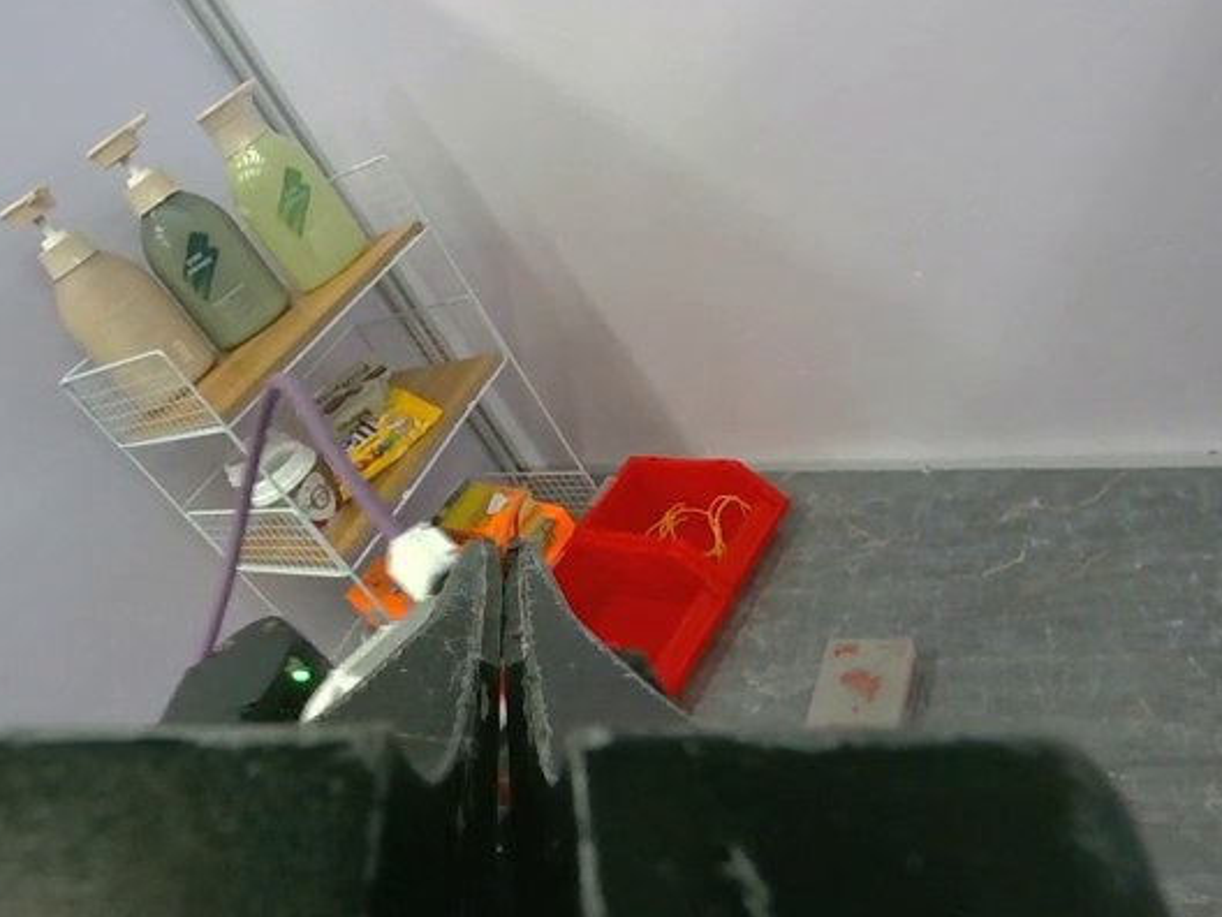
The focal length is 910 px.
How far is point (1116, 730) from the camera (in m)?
0.60
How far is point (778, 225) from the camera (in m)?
0.81
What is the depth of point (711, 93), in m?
0.76
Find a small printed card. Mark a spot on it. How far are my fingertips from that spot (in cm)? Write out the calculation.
Where the fingertips would meet: at (500, 566), depth ≈ 14.9 cm
Small printed card: at (866, 675), depth ≈ 69.6 cm
Forward = object depth − fingertip depth = 69.6 − 14.9 = 54.7 cm
Right of the fingertips ≈ 27.5 cm
Down from the fingertips ≈ 15.2 cm
Distance = √(forward² + right² + down²) = √(54.7² + 27.5² + 15.2²) = 63.1 cm
